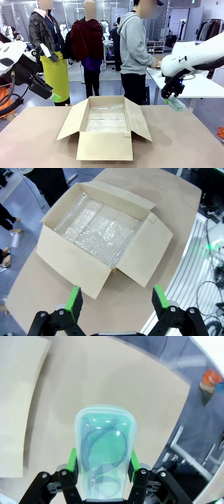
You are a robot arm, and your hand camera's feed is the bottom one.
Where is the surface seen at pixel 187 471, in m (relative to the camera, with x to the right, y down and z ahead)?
(1.184, 0.777, 1.653)

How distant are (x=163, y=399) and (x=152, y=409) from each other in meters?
0.04

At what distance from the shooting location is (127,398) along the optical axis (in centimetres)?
27.6

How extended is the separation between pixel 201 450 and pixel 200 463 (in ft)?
0.87

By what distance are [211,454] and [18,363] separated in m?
2.52

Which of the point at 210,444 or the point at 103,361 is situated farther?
the point at 210,444

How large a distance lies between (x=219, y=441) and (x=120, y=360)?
2.39 m

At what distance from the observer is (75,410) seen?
0.868ft

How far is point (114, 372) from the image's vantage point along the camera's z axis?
25.3 centimetres

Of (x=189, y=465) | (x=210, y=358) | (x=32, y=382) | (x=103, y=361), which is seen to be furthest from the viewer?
(x=189, y=465)

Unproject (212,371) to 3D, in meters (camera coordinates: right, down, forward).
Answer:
(1.316, -0.672, 1.180)

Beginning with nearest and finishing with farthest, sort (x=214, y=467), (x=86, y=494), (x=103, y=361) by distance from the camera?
1. (x=86, y=494)
2. (x=103, y=361)
3. (x=214, y=467)

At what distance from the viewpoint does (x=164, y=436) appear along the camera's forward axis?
1.066 ft

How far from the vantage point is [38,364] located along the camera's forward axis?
0.19 meters

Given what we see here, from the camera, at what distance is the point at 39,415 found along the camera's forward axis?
0.25 meters

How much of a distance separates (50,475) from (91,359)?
228 mm

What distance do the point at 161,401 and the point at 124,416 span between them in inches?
8.64

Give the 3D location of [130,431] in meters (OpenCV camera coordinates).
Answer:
(0.017, 0.008, 0.113)

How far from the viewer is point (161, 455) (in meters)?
1.44

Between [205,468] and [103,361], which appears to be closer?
[103,361]

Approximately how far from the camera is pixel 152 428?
31.1cm

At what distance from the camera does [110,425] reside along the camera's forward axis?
10.9 centimetres

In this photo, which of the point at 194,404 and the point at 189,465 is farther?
the point at 189,465
